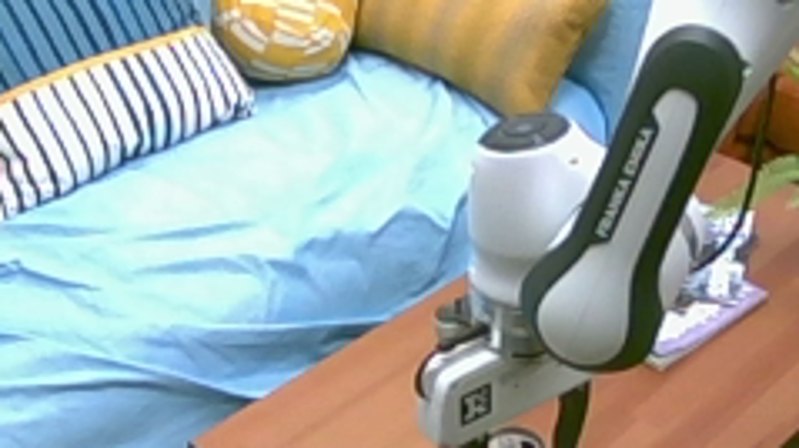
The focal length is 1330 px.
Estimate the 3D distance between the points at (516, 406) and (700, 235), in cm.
21.9
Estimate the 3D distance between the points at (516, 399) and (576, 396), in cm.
8.0
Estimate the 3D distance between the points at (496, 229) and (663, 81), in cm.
21.3
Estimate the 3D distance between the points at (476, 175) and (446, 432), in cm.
20.9
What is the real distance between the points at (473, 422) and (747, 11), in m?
0.412
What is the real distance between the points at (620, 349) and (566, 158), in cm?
15.1
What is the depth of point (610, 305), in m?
0.870
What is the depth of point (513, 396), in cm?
107.1
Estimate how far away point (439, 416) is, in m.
1.032
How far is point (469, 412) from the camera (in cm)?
104.8
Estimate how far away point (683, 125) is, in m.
0.809
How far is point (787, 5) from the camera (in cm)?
79.0
